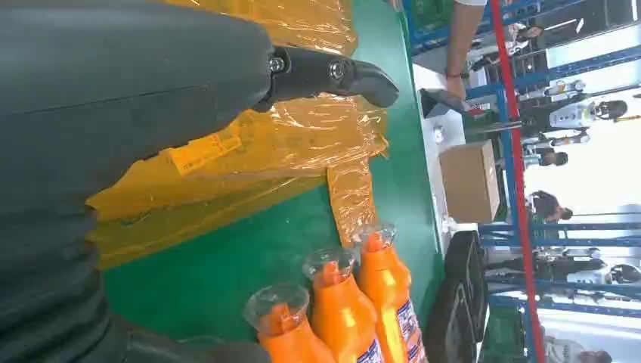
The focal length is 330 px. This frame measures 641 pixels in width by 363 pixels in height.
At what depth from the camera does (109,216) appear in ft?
0.745

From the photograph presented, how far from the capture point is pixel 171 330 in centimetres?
25.6

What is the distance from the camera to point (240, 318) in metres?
0.315

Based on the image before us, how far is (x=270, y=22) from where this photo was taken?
1.258 ft

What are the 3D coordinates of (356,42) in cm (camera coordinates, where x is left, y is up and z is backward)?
(-5.3, 24.7, -56.8)

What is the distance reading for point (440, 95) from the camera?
84.3cm

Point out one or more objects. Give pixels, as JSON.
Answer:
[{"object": "sheet", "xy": [287, 144]}]

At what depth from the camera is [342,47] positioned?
52.3 cm

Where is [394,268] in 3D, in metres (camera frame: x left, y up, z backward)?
(-0.087, -0.109, -0.414)

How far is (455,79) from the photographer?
0.990 metres

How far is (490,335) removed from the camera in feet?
7.451
